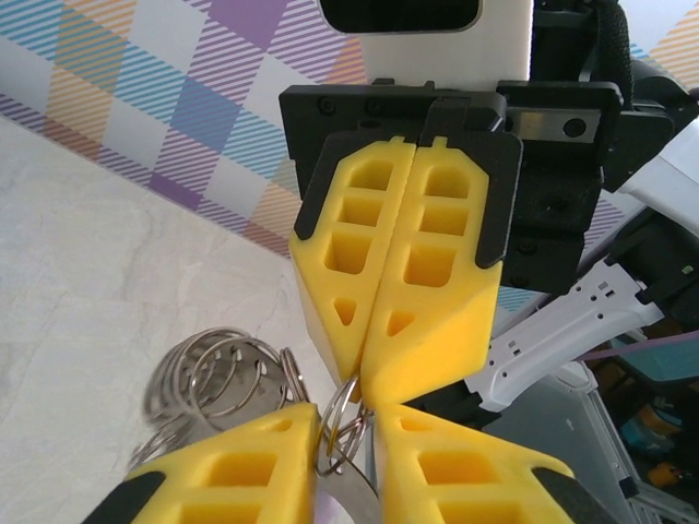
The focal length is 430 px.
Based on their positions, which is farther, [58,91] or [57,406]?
[58,91]

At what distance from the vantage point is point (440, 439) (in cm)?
7.3

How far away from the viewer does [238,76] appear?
61.7 cm

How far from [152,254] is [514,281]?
520 mm

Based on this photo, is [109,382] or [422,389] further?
[109,382]

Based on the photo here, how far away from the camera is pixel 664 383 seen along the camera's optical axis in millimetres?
2306

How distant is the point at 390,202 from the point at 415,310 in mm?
29

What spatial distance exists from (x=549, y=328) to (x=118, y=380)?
1.463 ft

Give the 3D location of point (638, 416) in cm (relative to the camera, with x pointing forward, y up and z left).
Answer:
(247.5, -89.3, -172.2)

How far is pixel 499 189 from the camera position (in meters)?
0.101

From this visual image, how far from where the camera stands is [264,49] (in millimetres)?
594

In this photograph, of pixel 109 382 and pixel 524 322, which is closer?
pixel 109 382

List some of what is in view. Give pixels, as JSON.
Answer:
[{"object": "keyring", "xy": [218, 371]}]

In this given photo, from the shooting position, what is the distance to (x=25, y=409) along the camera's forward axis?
1.214 ft

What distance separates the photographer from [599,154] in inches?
5.11

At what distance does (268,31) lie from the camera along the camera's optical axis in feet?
1.900

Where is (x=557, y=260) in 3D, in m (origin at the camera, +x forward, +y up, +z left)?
(0.143, 0.001, -0.072)

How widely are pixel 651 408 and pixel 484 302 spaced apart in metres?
3.037
